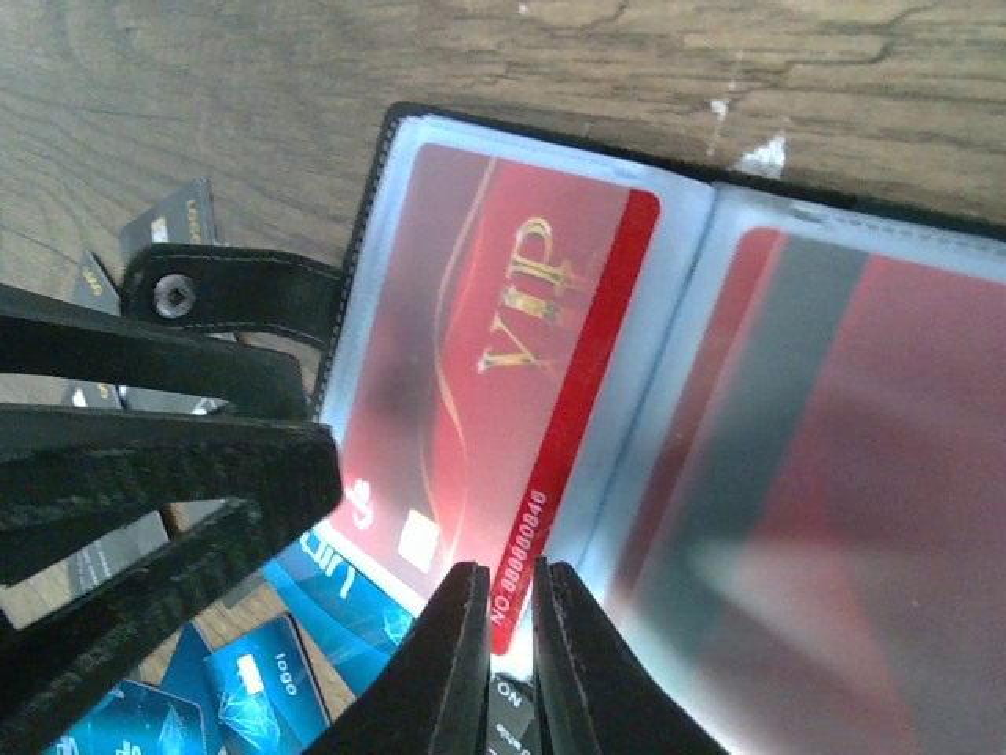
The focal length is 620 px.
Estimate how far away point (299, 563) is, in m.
0.165
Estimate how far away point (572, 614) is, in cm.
7.4
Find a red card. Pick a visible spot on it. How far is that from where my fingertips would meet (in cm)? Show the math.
Where the fingertips would meet: pixel (510, 599), depth ≈ 9.5 cm
Red card: pixel (519, 258), depth ≈ 10.9 cm
Ahead = object depth - fingertip depth = 10.9 - 9.5 = 1.4 cm
Right of the fingertips ≈ 0.2 cm
Down from the fingertips ≈ -5.6 cm
Straight-line distance = √(ahead² + right² + down²) = √(1.4² + 0.2² + (-5.6)²) = 5.8 cm
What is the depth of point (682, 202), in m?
0.094
